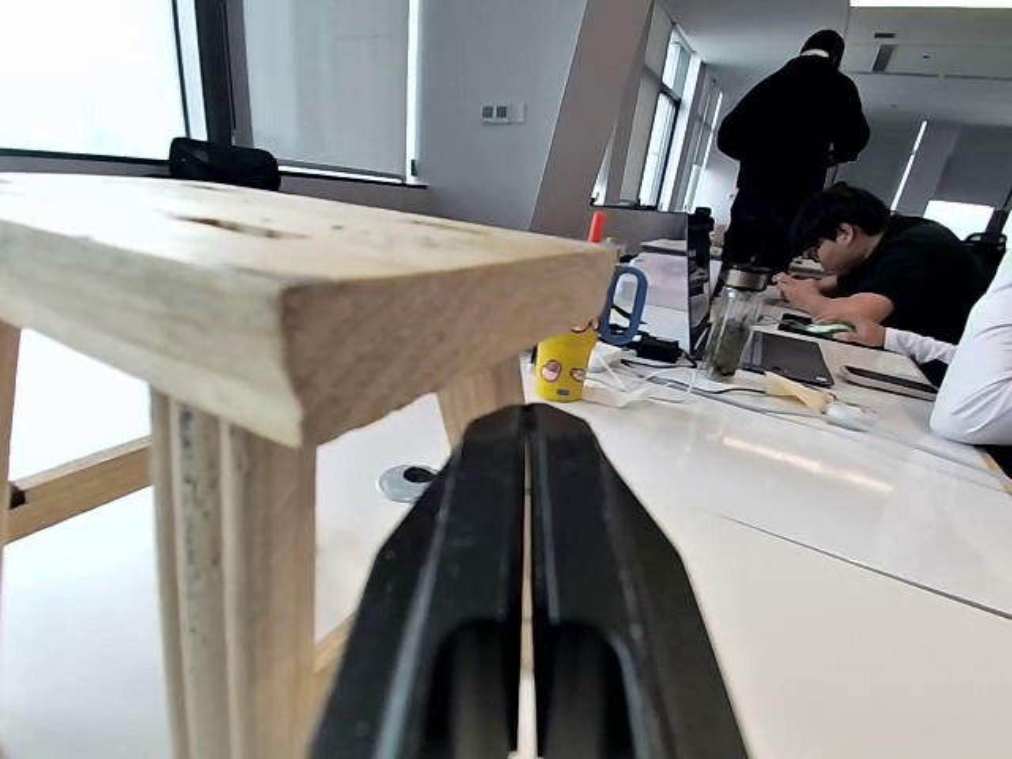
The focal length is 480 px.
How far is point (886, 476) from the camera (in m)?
0.547
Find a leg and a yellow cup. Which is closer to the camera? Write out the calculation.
Leg: at (233, 490), depth ≈ 8.3 cm
Yellow cup: at (563, 354), depth ≈ 62.1 cm
Depths: 8.3 < 62.1
Closer to the camera: leg
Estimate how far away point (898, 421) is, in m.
0.710
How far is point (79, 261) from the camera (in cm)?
8.1
